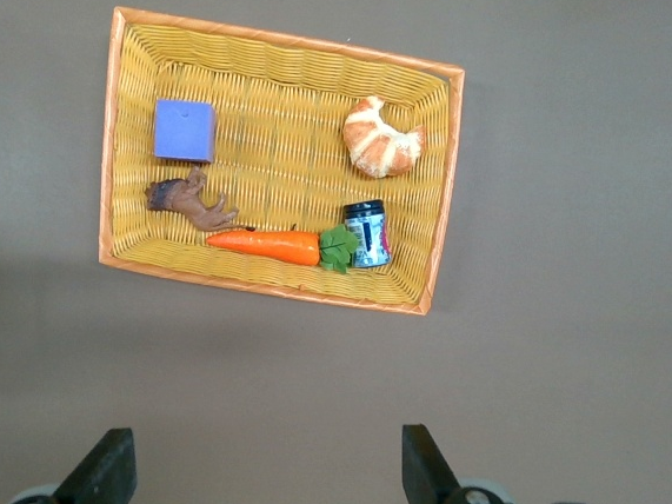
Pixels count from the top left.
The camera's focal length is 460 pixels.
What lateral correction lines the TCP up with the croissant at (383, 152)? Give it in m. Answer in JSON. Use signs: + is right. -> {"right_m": 0.110}
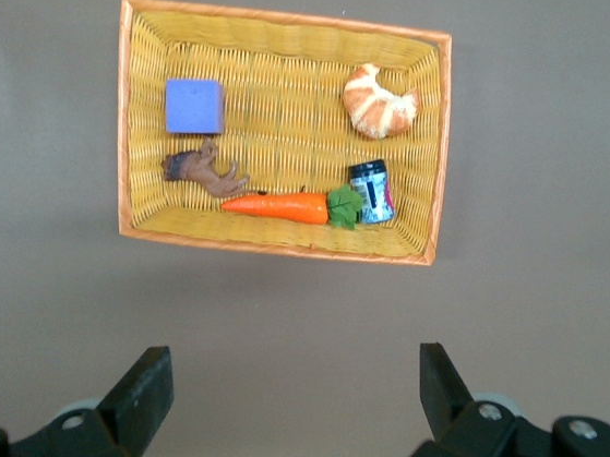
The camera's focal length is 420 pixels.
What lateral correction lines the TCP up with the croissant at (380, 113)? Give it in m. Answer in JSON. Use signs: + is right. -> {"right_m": 0.082}
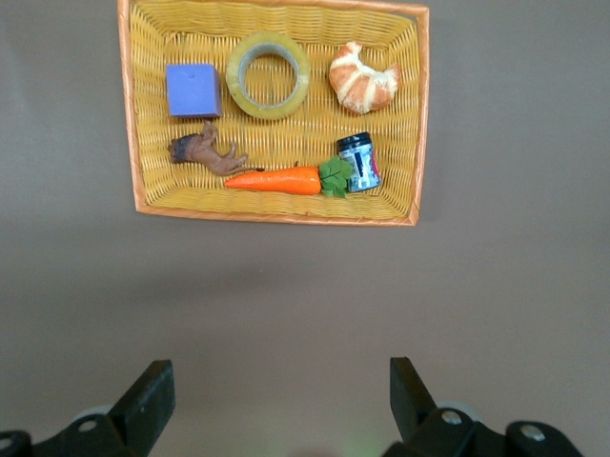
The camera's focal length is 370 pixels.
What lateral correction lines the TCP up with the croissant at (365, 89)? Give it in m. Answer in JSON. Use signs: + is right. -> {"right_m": 0.093}
